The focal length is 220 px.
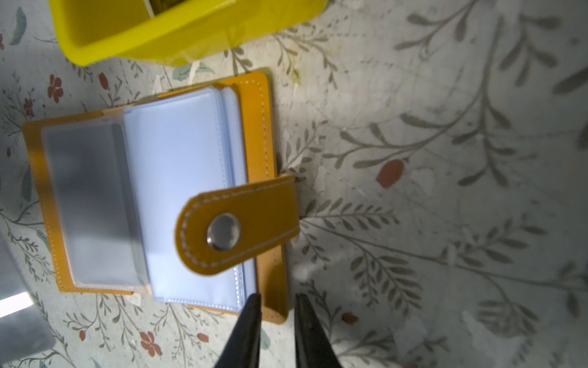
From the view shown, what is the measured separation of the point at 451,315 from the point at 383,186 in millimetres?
51

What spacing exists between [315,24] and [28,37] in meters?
0.20

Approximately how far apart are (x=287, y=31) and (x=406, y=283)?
0.10 meters

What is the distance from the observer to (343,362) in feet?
0.33

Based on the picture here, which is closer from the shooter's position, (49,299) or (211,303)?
(211,303)

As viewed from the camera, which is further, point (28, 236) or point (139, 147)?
point (28, 236)

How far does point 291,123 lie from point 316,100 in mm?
13

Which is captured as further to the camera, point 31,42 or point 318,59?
point 31,42

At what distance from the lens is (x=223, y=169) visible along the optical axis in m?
0.09

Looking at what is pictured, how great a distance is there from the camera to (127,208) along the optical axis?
11.1cm

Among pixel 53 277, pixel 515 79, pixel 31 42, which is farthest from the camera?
pixel 53 277

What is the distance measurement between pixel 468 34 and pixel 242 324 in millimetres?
114

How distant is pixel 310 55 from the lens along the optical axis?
0.278ft

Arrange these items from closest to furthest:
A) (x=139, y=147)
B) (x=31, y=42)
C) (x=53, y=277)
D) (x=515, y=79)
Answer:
(x=515, y=79)
(x=139, y=147)
(x=31, y=42)
(x=53, y=277)

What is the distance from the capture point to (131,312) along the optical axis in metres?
0.14

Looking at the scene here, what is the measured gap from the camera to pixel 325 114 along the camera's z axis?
87mm

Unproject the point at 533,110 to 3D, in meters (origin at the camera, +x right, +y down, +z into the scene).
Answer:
(0.071, -0.021, 0.070)

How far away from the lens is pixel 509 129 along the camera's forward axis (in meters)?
0.07

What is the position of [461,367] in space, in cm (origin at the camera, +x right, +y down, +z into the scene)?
(6.2, 6.4, 8.7)

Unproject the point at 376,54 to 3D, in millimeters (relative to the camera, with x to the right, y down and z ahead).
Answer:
(29, -43, 79)

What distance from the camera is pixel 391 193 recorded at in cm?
8.4

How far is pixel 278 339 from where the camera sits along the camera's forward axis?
0.357 ft
